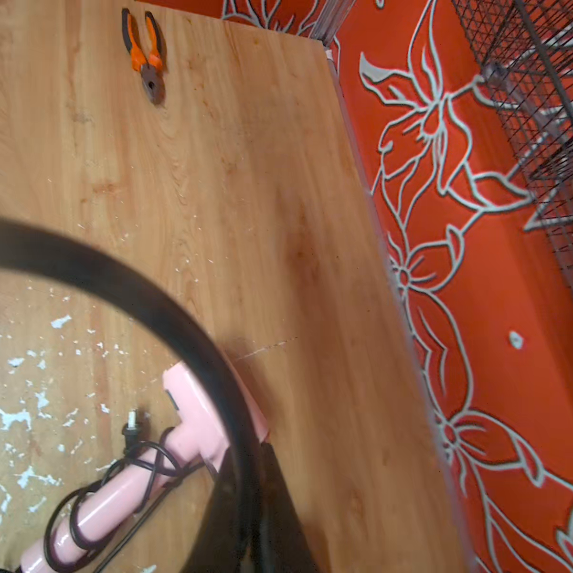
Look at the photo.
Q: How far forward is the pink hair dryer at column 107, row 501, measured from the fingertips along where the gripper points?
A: Looks like 4.5 inches.
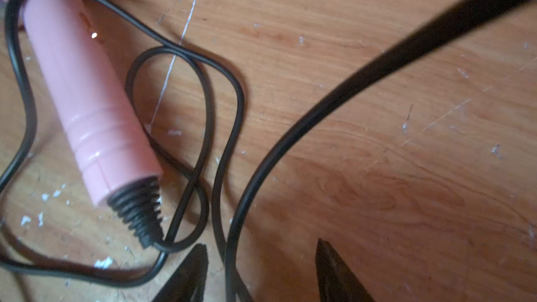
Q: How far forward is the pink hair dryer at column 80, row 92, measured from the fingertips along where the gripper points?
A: Looks like 1.8 inches.
